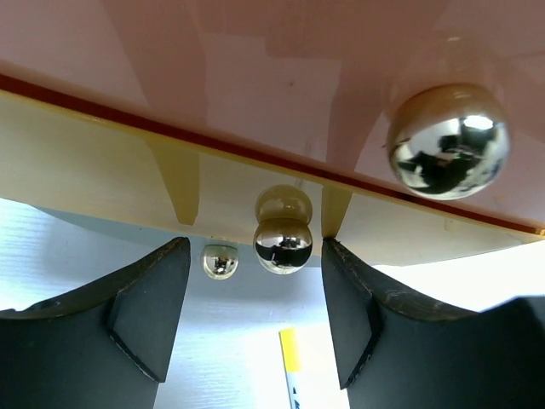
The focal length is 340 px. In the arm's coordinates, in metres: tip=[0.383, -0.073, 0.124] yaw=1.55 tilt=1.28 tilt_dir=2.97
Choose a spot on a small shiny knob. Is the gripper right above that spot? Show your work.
Small shiny knob: pixel (218, 259)
Spot straight below the gripper: (254, 245)
Error right in the picture: about 0.000 m
Error up in the picture: about 0.003 m
Picture right, in the arm's axes = (cos(yaw), sin(yaw)) = (cos(1.55), sin(1.55)) = (0.021, 1.000)
Picture up, in the arm's axes = (-sin(yaw), cos(yaw)) = (-1.000, 0.021)
Move = error right * picture right + error up * picture up = 0.000 * (0.021, 1.000) + 0.003 * (-1.000, 0.021) = (-0.003, 0.000) m
Goal = tip + move = (0.383, -0.073) + (-0.003, 0.000) = (0.380, -0.073) m
Length of the move = sqrt((-0.003)^2 + 0.000^2) = 0.003 m
Lined up (within 0.02 m)? 0.003 < 0.02, so yes
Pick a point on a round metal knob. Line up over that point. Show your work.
Round metal knob: pixel (449, 144)
Spot straight below the gripper: (254, 245)
Error right in the picture: about -0.004 m
Error up in the picture: about -0.004 m
Picture right, in the arm's axes = (cos(yaw), sin(yaw)) = (cos(1.55), sin(1.55)) = (0.021, 1.000)
Picture up, in the arm's axes = (-sin(yaw), cos(yaw)) = (-1.000, 0.021)
Move = error right * picture right + error up * picture up = -0.004 * (0.021, 1.000) + (-0.004) * (-1.000, 0.021) = (0.004, -0.004) m
Goal = tip + move = (0.383, -0.073) + (0.004, -0.004) = (0.387, -0.077) m
Length of the move = sqrt(0.004^2 + (-0.004)^2) = 0.006 m
Lined up to begin with (within 0.02 m)? 0.006 < 0.02, so yes
